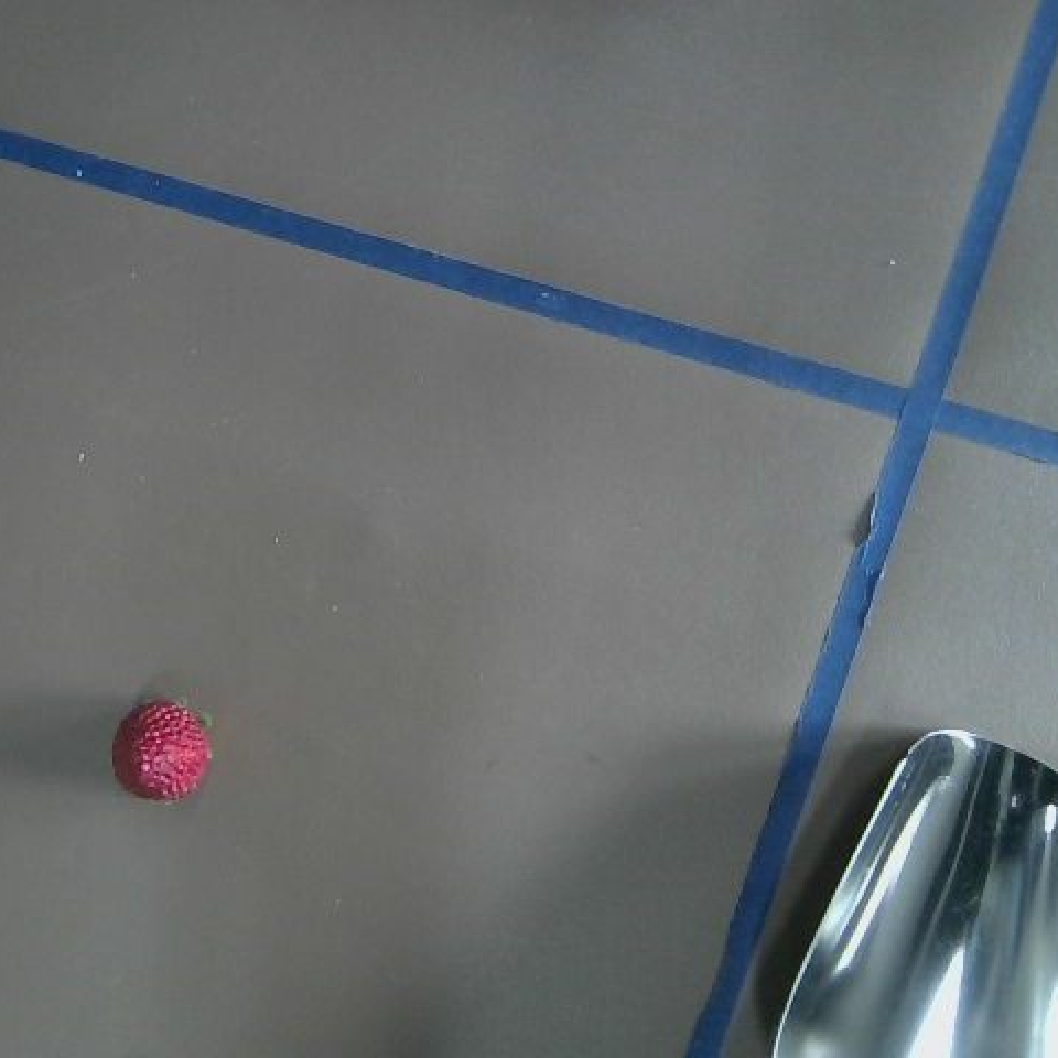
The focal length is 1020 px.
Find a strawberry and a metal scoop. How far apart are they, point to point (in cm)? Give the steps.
Strawberry: at (159, 743), depth ≈ 31.9 cm
Metal scoop: at (946, 946), depth ≈ 30.2 cm
Difference across the image ≈ 24.4 cm
Depth difference = 31.9 − 30.2 = 1.7 cm
Straight-line distance = √(difference across the image² + depth difference²) = √(24.4² + 1.7²) = 24.5 cm
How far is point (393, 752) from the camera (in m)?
0.337
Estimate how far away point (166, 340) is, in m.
0.345
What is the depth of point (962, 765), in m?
0.308
